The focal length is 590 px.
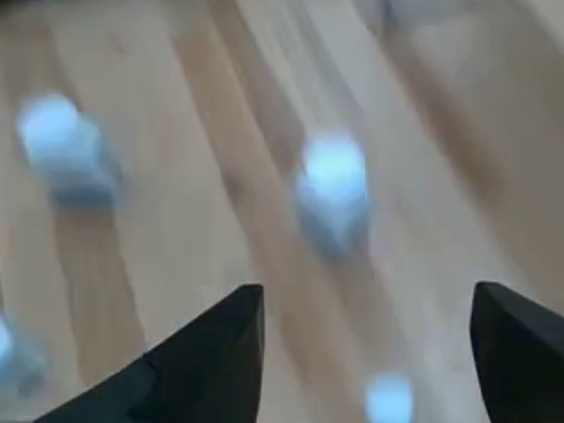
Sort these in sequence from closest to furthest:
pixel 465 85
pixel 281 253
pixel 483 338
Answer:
pixel 483 338 → pixel 281 253 → pixel 465 85

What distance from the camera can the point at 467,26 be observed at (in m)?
0.556

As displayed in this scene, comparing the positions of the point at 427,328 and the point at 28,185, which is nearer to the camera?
the point at 427,328

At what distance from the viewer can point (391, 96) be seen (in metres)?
0.518

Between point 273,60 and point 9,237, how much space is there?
0.272m

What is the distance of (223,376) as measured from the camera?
0.075 m

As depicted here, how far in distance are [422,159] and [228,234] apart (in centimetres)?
17.0

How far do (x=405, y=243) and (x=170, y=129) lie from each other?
22.3 cm

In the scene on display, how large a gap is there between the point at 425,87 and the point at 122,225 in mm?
286

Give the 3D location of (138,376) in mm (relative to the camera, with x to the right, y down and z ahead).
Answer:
(-17, 19, 70)

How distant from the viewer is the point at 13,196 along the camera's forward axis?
1.599 ft

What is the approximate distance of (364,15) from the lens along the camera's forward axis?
22.47 inches

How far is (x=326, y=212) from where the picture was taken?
1.240ft

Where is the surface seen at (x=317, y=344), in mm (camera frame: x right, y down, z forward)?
(25, 93, 410)

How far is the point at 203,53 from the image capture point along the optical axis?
0.557 meters

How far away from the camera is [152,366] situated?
7.4cm

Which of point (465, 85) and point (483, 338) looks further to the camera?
point (465, 85)

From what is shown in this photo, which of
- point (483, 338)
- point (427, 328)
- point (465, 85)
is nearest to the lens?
point (483, 338)

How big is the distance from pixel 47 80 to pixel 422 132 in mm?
343

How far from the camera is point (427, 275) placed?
43.1cm

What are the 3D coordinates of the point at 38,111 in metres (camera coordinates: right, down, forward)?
(-0.169, -0.070, 0.419)

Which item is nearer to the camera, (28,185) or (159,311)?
(159,311)

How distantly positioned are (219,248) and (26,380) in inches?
6.21
